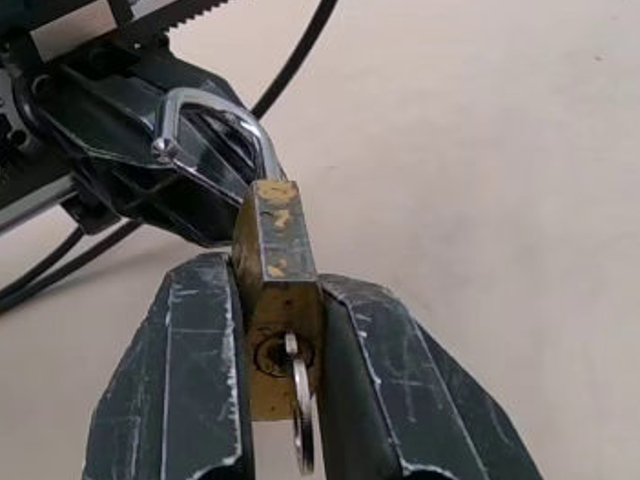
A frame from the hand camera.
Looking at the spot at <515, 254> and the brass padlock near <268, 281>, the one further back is the spot at <515, 254>.
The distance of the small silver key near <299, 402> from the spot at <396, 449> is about 23 millimetres.
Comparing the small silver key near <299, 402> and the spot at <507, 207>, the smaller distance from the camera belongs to the small silver key near <299, 402>.
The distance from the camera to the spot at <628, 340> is 233 millimetres.
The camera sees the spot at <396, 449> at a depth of 63 millimetres.
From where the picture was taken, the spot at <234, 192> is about 135 millimetres away.
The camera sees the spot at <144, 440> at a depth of 60 millimetres.
